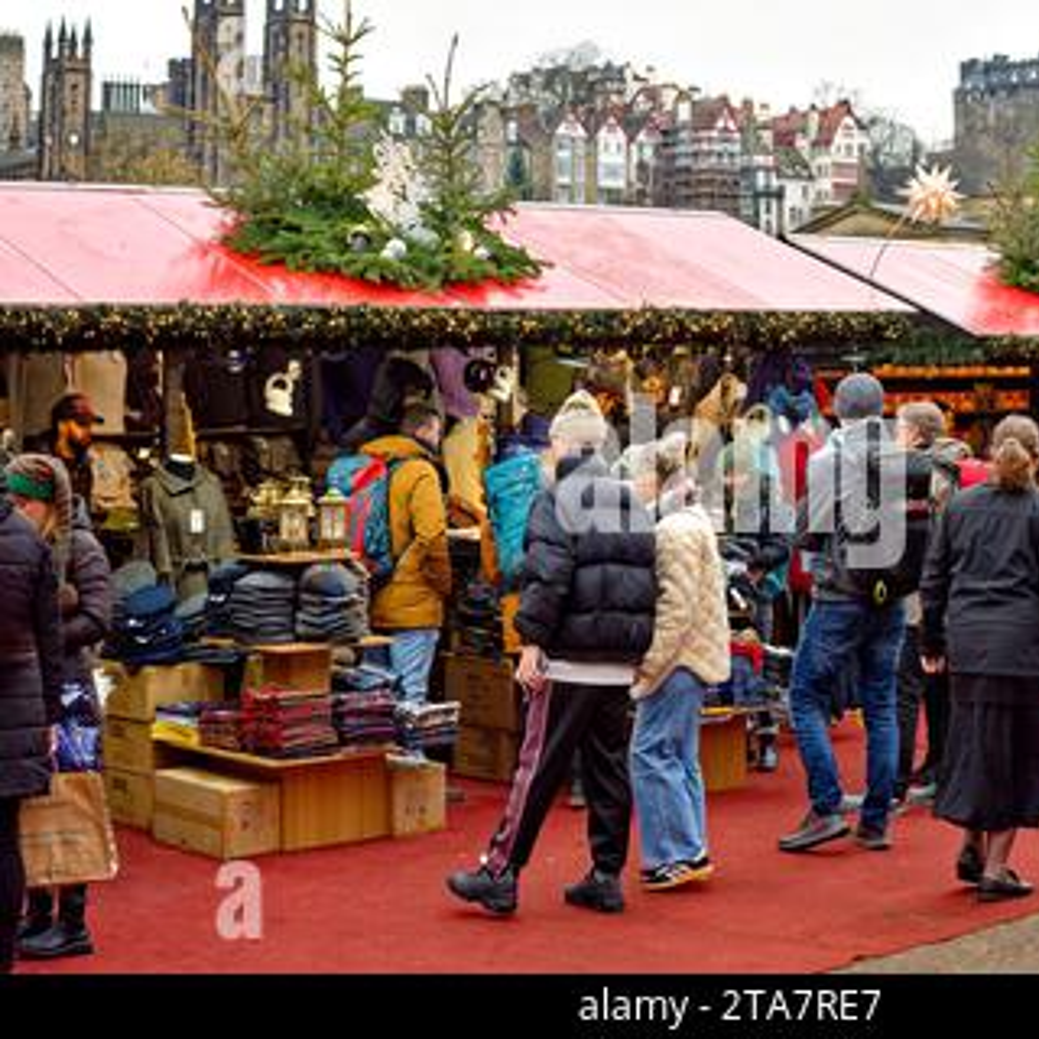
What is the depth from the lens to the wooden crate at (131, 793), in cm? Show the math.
Opposite edges: (128, 768), (128, 828)
Physical size parallel to the image plane ≈ 25.4 cm
Apparent size = 828 - 768 = 60 px
Focal length ≈ 2270 px
Distance = focal length × physical size / apparent size = 2270 × 25.4 / 60 = 961.0 cm
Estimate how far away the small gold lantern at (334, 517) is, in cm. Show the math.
Opposite edges: (333, 492), (333, 549)
Physical size parallel to the image plane ≈ 24.6 cm
Apparent size = 549 - 492 = 57 px
Distance = focal length × physical size / apparent size = 2270 × 24.6 / 57 = 979.7 cm
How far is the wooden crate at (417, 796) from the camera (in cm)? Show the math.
Opposite edges: (417, 757), (417, 835)
Physical size parallel to the image plane ≈ 32.4 cm
Apparent size = 835 - 757 = 78 px
Distance = focal length × physical size / apparent size = 2270 × 32.4 / 78 = 942.9 cm
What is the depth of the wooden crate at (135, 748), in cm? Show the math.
Opposite edges: (103, 744), (158, 744)
Physical size parallel to the image plane ≈ 23.5 cm
Apparent size = 158 - 103 = 55 px
Distance = focal length × physical size / apparent size = 2270 × 23.5 / 55 = 969.9 cm
